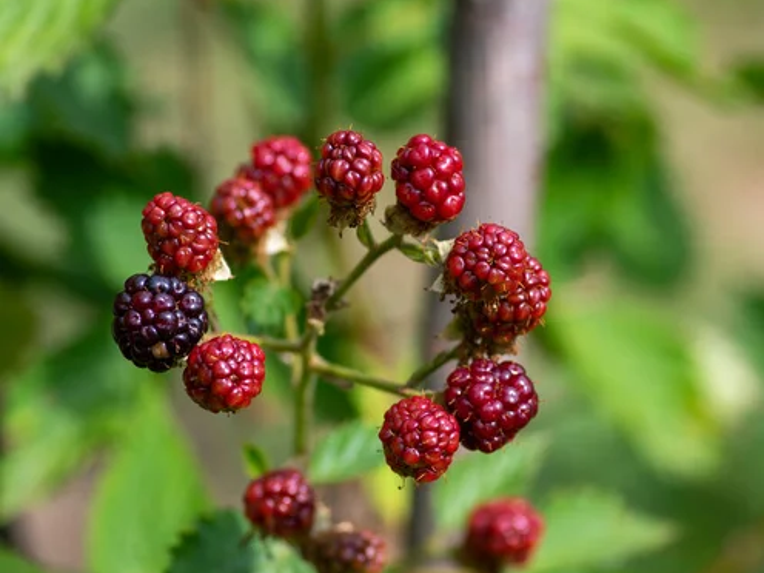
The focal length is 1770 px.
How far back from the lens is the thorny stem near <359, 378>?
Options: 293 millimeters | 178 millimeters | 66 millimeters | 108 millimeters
293 millimeters
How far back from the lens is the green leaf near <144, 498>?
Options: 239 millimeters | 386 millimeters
386 millimeters
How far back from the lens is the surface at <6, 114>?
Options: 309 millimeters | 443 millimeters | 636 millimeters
443 millimeters
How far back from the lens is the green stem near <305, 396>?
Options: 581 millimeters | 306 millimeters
306 millimeters
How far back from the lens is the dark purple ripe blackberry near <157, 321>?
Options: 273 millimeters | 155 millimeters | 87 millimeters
273 millimeters
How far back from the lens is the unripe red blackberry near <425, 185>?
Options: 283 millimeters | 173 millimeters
283 millimeters
